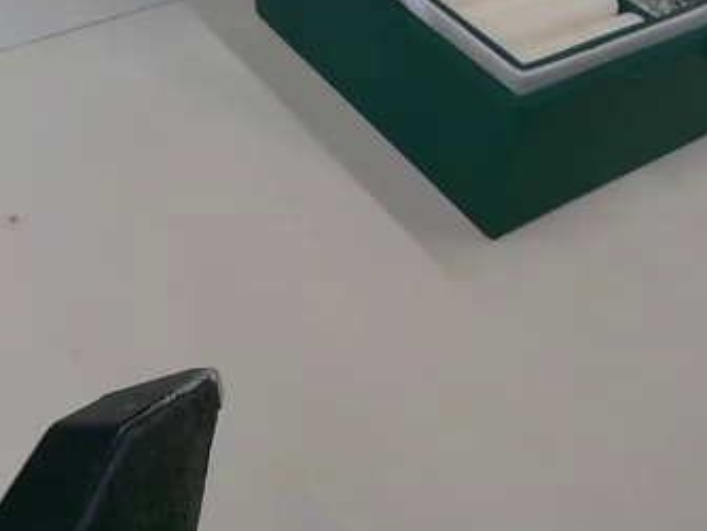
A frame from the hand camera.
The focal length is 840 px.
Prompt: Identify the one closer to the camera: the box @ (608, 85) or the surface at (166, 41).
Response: box @ (608, 85)

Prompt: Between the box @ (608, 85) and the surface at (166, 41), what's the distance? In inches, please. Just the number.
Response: 7.5

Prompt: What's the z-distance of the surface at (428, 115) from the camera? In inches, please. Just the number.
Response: 11.4

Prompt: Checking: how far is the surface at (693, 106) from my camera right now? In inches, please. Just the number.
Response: 11.9

